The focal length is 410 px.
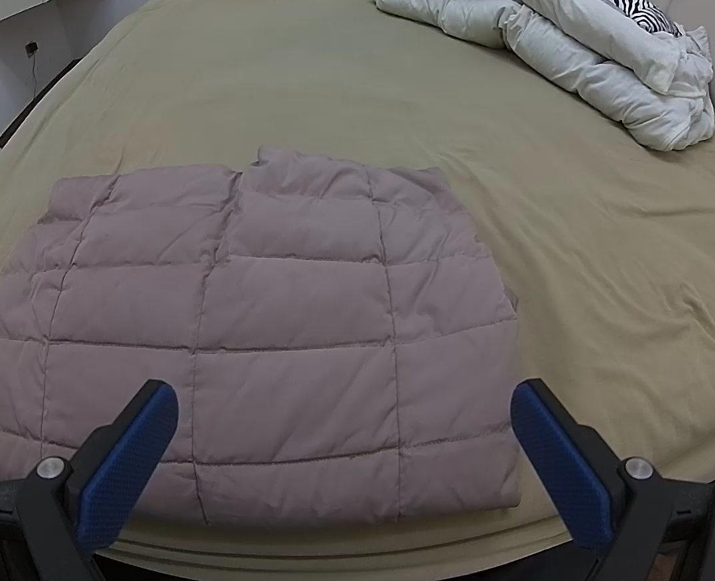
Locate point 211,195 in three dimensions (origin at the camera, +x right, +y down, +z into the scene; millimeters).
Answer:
(-136, -88, 359)

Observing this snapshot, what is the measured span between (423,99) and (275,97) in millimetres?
257

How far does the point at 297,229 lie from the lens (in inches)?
13.04

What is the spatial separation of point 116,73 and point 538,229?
896 mm

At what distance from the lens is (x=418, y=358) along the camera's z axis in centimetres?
27.8

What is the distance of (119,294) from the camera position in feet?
0.899

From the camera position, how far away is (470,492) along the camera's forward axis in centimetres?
24.9

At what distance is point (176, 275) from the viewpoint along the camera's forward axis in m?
0.291

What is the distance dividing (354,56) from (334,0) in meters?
0.484

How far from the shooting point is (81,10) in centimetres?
165.6

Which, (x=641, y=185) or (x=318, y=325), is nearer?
(x=318, y=325)

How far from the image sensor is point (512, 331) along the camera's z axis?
0.977ft

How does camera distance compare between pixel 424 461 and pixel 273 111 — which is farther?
pixel 273 111

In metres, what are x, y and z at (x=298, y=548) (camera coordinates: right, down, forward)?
(-0.040, 0.186, 0.250)

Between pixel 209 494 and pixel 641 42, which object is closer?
pixel 209 494

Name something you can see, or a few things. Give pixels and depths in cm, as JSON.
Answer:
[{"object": "rolled white duvet", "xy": [547, 23], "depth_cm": 68.4}, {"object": "olive bed", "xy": [640, 268], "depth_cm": 43.0}]

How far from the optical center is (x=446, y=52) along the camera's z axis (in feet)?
2.655

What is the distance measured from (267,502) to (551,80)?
922 mm
